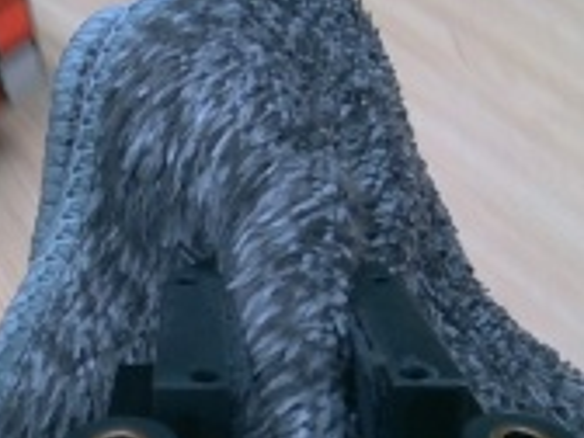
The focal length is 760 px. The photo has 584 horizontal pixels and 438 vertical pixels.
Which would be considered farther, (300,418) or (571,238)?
(571,238)

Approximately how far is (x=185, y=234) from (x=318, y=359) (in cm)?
2.8

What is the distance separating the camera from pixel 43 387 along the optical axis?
87mm

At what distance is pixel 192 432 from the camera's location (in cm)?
7.1

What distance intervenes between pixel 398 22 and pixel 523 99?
6.3 cm

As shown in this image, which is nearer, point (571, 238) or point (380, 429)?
point (380, 429)

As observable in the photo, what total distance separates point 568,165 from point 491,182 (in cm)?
3.1

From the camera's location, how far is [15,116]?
26.5 cm

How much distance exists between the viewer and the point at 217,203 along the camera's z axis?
0.103m

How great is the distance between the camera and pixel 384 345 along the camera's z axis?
0.080 metres

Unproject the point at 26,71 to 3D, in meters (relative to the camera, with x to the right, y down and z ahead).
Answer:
(-0.084, -0.046, 0.233)

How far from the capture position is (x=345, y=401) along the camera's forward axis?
0.083m

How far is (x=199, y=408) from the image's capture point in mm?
71

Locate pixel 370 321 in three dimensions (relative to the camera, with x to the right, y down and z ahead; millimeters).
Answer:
(9, 12, 86)

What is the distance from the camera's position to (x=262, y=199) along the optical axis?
0.333 feet

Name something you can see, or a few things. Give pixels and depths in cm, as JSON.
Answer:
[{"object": "raised ridge", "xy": [279, 165], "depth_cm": 10.6}]

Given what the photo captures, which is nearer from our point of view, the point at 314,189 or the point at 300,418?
the point at 300,418

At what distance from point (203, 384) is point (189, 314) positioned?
0.014 m
